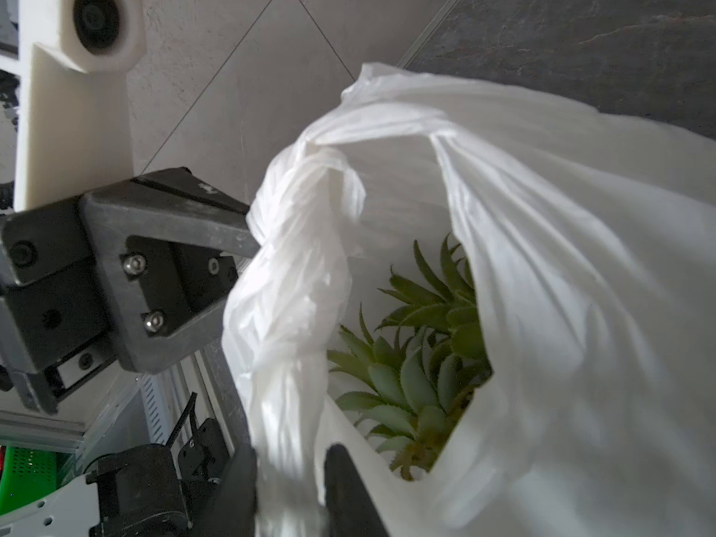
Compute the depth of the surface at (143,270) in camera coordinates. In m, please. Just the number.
0.125
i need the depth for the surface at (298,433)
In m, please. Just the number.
0.087
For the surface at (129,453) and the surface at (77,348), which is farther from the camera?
surface at (129,453)
